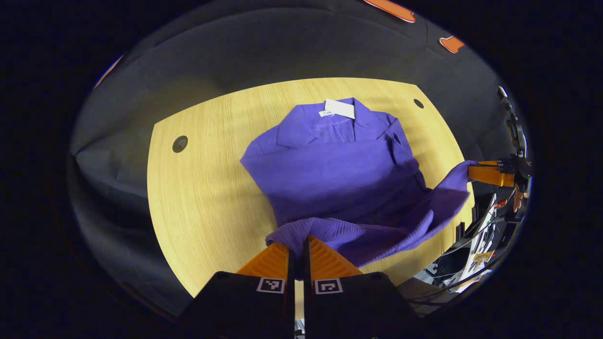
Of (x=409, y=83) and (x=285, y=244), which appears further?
(x=409, y=83)

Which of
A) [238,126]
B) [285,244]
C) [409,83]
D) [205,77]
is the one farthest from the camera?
[409,83]

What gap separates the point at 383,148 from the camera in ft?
1.17

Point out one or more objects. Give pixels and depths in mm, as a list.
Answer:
- wooden table [198,200]: 291 mm
- purple knitted cardigan [329,166]: 330 mm
- white paper tag [339,108]: 386 mm

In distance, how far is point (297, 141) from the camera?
34.4 centimetres

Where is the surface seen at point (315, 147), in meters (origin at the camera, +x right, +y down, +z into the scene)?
(0.030, -0.057, 0.343)

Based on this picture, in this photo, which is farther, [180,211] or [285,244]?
[180,211]

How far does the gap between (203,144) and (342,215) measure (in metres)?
0.38

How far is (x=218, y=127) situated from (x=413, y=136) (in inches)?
22.81

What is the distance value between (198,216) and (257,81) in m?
0.42

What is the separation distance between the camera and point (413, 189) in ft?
1.02

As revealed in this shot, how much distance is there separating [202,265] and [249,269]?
0.31 metres

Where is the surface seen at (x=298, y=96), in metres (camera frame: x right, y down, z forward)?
(-0.008, -0.237, 0.401)

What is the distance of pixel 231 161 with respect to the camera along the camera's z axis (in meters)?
0.33

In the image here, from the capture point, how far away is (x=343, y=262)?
8.9cm

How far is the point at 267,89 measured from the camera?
1.318 feet

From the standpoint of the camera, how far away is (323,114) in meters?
0.38

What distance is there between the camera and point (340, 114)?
14.92 inches
